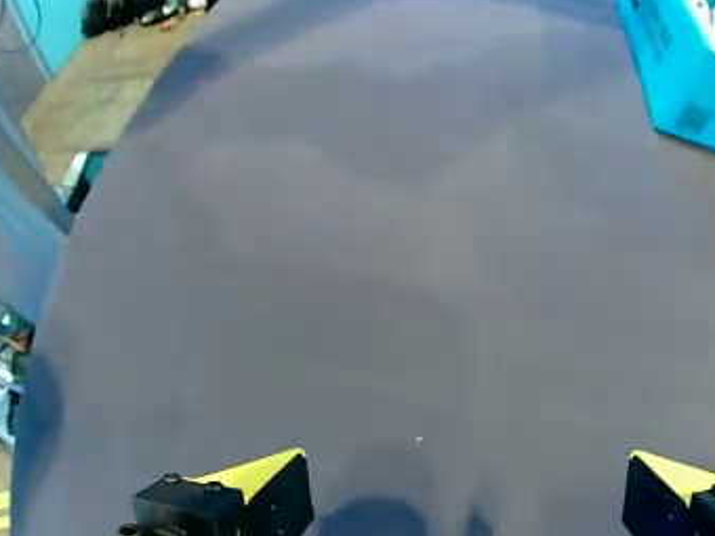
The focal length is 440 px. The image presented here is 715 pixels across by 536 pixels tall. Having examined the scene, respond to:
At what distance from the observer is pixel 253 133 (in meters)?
0.45

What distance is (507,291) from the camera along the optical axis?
1.162 feet

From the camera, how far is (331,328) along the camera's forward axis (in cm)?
35.3

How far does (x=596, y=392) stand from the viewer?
1.013 ft

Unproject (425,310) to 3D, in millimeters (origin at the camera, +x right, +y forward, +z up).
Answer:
(55, 353, -34)

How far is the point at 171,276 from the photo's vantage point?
386mm

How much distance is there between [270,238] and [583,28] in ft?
1.76

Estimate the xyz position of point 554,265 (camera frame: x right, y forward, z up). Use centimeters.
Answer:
(17.1, 36.1, 0.3)

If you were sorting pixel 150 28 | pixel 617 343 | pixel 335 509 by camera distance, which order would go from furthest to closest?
1. pixel 150 28
2. pixel 617 343
3. pixel 335 509

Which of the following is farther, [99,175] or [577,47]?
[577,47]

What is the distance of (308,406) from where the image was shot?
1.073 feet

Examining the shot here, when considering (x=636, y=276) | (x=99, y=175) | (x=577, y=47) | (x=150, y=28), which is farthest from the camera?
(x=150, y=28)

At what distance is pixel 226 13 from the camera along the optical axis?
1.902 feet

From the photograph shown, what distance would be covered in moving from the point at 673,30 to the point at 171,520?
0.61 m

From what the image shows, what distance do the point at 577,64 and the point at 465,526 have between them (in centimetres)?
55.0

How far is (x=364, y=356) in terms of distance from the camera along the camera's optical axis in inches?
13.41

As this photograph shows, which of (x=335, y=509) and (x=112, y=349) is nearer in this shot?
(x=335, y=509)

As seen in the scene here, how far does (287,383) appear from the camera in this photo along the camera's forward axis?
0.34m

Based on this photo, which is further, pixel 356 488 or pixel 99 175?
pixel 99 175

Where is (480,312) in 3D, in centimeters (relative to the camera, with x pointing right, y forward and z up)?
(9.9, 34.8, -3.6)

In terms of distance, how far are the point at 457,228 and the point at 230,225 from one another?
209 mm

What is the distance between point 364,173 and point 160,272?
0.21 meters

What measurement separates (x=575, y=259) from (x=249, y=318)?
11.40 inches
